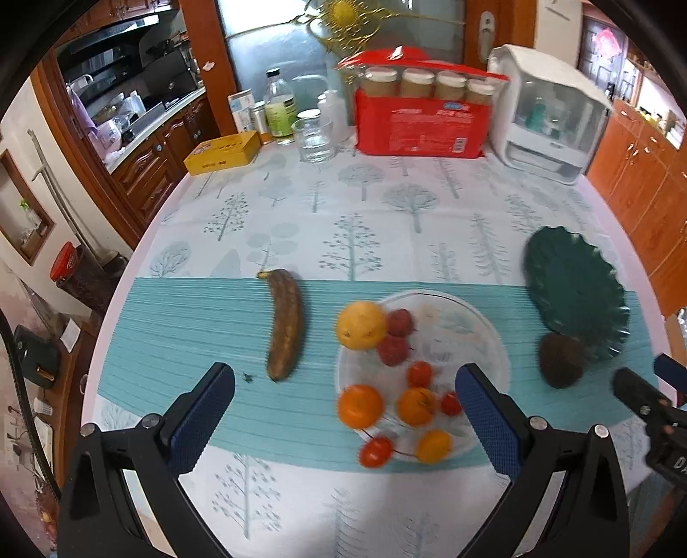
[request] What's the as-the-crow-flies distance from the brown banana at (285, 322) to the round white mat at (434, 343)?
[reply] Around 17.0 cm.
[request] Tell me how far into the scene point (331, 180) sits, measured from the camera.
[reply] Around 46.3 cm.
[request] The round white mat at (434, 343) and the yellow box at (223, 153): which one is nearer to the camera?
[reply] The round white mat.
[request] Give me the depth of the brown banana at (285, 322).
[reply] Around 28.1 cm.
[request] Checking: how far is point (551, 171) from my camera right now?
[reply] Around 44.0 cm.
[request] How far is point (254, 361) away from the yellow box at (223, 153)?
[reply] Around 48.6 cm.
